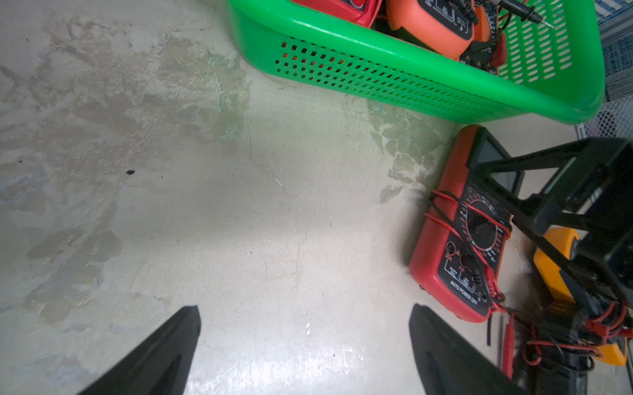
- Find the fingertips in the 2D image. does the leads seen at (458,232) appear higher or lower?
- higher
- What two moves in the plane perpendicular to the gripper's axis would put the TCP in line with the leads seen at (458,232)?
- right: 5.6 inches and down: 1.4 inches
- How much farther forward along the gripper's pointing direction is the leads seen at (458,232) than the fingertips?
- 4.2 inches
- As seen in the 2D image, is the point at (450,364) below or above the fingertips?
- below
